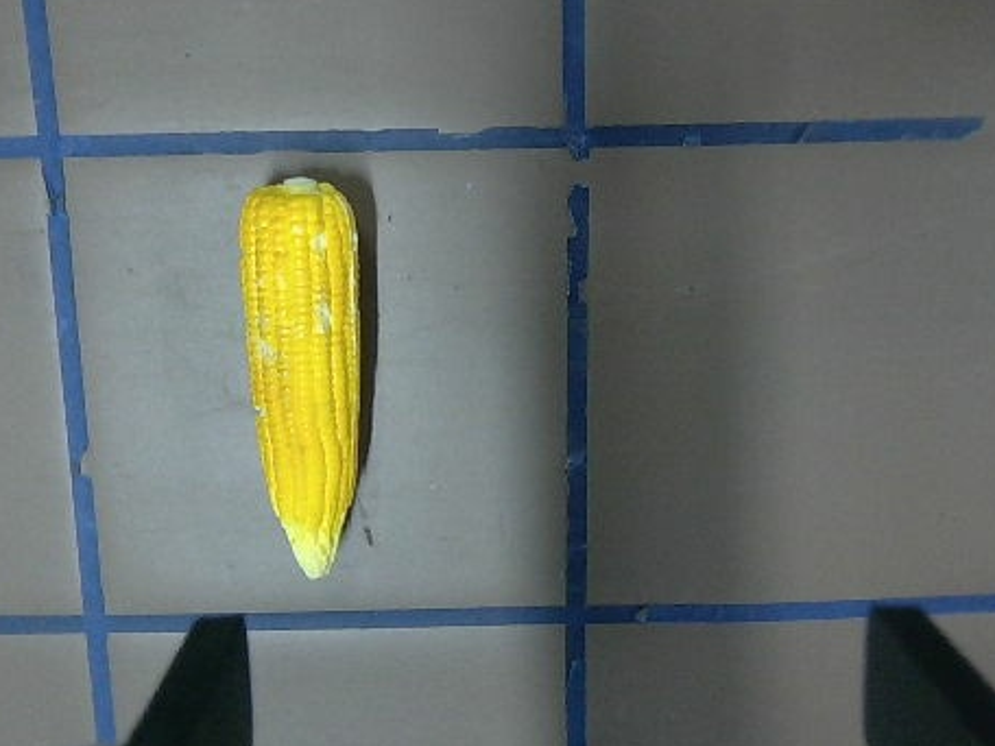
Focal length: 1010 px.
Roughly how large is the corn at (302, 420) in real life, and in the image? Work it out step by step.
Real span ≈ 18.3 cm
Edges: (297, 177), (306, 574)
Apparent span = √((306 − 297)² + (574 − 177)²) = 397 px
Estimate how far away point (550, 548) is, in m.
0.50
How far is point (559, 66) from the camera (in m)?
0.45
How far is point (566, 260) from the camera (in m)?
0.47
